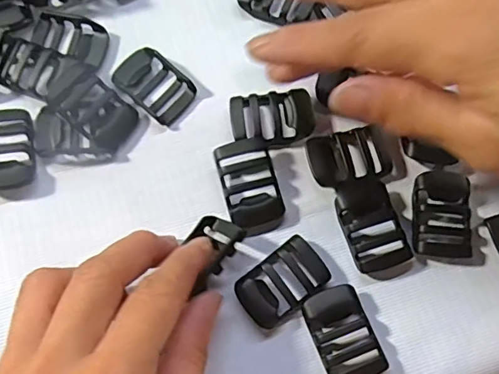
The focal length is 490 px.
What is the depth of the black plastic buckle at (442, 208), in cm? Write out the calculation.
Edge pixels: (439, 169), (442, 257)
Actual size: about 4.0 cm
Size in the image = sqrt((442 - 439)^2 + (257 - 169)^2) = 88 px
Depth = focal length * actual size / size in the image = 490 * 4.0 / 88 = 22.3 cm
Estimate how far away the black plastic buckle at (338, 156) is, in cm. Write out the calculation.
Edge pixels: (309, 167), (387, 150)
Actual size: about 3.7 cm
Size in the image = sqrt((387 - 309)^2 + (167 - 150)^2) = 80 px
Depth = focal length * actual size / size in the image = 490 * 3.7 / 80 = 22.7 cm
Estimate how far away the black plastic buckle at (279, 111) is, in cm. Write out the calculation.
Edge pixels: (230, 117), (315, 117)
Actual size: about 4.0 cm
Size in the image = 315 - 230 = 85 px
Depth = focal length * actual size / size in the image = 490 * 4.0 / 85 = 23.1 cm
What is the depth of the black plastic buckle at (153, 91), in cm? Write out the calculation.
Edge pixels: (125, 59), (185, 110)
Actual size: about 3.8 cm
Size in the image = sqrt((185 - 125)^2 + (110 - 59)^2) = 79 px
Depth = focal length * actual size / size in the image = 490 * 3.8 / 79 = 23.6 cm
